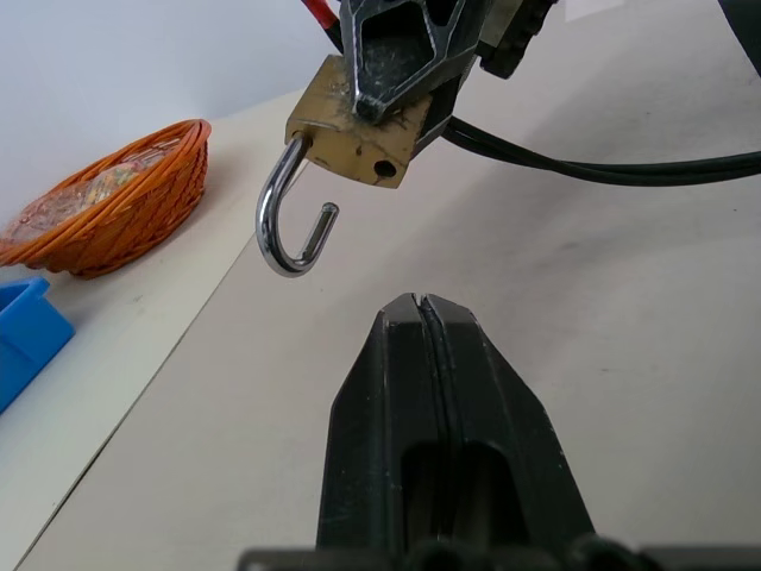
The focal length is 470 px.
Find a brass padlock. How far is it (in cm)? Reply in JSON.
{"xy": [369, 154], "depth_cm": 8.9}
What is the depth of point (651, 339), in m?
0.18
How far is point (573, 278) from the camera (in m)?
0.22
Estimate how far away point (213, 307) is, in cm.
35.8
